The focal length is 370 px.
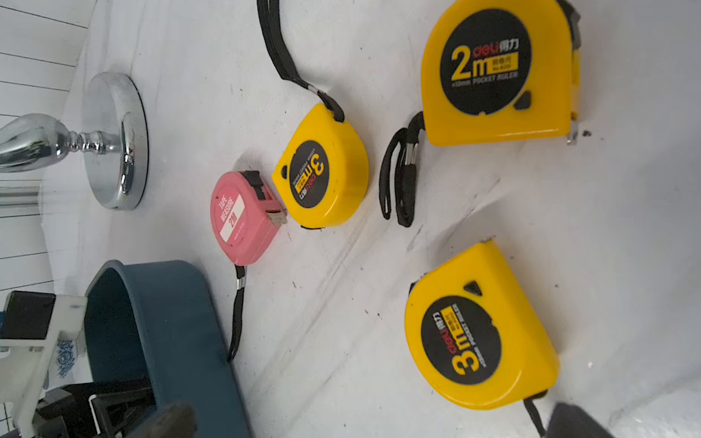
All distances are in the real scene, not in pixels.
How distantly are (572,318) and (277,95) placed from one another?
215 millimetres

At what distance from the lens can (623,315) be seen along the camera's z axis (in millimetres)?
135

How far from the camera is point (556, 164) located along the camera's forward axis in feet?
0.48

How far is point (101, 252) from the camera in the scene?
557 millimetres

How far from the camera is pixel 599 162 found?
0.445ft

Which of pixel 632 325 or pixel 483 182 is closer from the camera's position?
pixel 632 325

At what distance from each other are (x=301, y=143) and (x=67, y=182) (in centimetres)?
62.9

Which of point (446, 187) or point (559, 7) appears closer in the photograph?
point (559, 7)

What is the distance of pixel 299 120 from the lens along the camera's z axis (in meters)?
0.25

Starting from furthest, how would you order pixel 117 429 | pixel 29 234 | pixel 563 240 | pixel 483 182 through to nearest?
pixel 29 234 > pixel 117 429 > pixel 483 182 > pixel 563 240

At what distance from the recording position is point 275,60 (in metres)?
0.25

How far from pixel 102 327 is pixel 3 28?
0.40 meters

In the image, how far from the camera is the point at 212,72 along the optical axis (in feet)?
1.03

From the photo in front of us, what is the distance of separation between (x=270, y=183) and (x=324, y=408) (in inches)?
5.93

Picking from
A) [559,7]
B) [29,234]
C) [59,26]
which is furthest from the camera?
[29,234]

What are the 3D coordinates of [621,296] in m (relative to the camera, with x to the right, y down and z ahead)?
(0.102, 0.027, 0.134)

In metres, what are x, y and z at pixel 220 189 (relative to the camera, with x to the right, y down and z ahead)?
(-0.095, -0.020, 0.280)

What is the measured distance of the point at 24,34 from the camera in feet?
1.70

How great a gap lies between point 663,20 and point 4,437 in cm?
39.2

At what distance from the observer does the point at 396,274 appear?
0.672ft

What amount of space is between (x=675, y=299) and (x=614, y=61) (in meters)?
0.08

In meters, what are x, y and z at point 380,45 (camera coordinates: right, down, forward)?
(0.017, -0.087, 0.198)

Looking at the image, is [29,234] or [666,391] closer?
[666,391]
